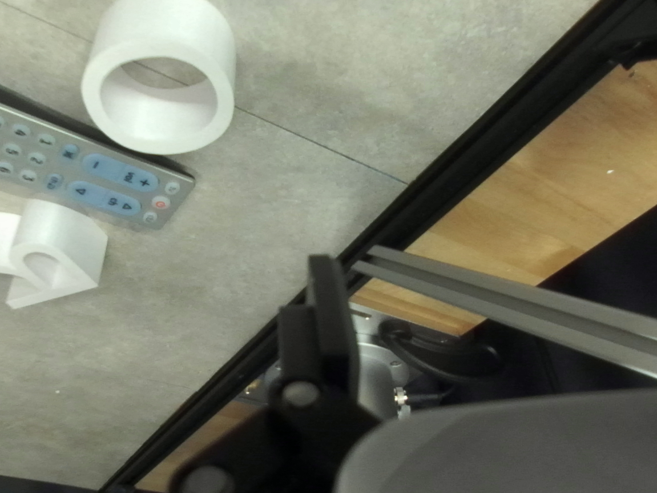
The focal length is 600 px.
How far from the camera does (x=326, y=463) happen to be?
99 millimetres

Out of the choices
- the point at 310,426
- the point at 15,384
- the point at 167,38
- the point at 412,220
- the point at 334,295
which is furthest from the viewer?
the point at 15,384

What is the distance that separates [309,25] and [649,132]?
0.671 ft

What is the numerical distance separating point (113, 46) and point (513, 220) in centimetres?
27.0

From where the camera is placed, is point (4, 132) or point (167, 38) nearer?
point (167, 38)

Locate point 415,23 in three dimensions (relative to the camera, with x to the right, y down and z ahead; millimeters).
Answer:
(40, -104, 296)

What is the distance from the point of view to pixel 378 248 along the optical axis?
0.386 meters

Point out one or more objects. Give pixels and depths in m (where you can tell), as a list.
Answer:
- grey remote (24,157): 0.306 m
- white tape ring (160,72)

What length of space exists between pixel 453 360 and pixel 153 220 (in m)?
0.265

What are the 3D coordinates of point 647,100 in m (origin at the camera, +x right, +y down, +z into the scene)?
(0.169, -0.077, 0.344)

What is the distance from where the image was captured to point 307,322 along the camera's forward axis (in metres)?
0.136

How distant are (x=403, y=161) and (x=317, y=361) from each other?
0.256 m

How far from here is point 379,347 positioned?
52.6 centimetres

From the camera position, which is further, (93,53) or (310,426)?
(93,53)

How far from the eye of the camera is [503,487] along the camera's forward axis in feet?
0.246

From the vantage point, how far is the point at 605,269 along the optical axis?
0.431 metres

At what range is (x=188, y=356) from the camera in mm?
515

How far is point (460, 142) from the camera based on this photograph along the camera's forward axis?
0.350 metres
